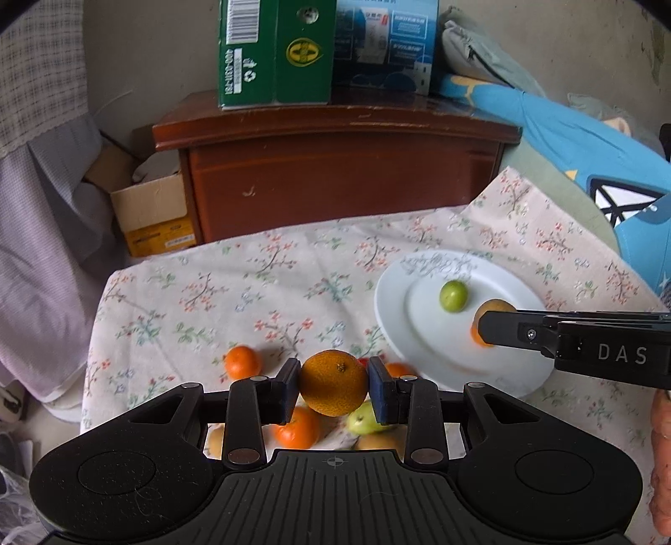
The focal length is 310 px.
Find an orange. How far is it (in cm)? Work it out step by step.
Location: (331, 379)
Endpoints: (333, 349), (333, 416)
Apparent size = 416 - 349 = 67 px
Physical size: about 3.1 cm
Depth = focal length * physical size / apparent size = 310 * 3.1 / 67 = 14.3 cm
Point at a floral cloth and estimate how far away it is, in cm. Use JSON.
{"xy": [287, 292], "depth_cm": 32.3}
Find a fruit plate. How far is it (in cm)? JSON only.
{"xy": [430, 337], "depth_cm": 28.3}
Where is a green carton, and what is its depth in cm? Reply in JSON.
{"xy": [276, 46], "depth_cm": 23.0}
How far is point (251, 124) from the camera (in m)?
0.274
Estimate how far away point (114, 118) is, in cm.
49.9
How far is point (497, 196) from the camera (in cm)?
41.4
